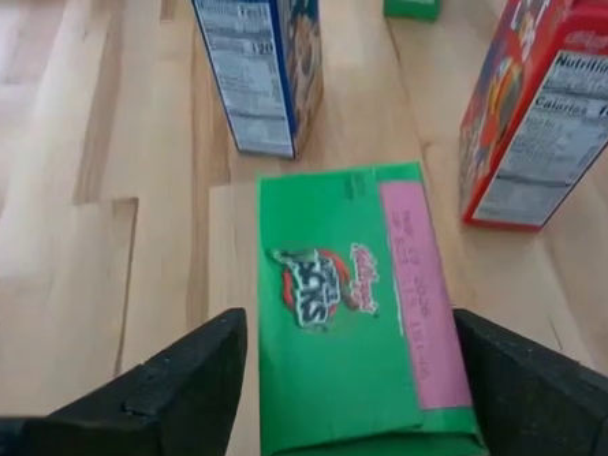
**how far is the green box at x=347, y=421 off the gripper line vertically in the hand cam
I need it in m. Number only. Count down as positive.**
+0.002

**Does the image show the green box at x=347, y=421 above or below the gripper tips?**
below

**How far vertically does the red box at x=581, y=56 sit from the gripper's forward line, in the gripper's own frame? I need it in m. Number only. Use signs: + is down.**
-0.066

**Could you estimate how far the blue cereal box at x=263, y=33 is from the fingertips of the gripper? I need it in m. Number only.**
0.154

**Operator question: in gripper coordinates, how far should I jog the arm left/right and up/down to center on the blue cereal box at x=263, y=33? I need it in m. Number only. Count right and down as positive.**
(-0.031, -0.080)

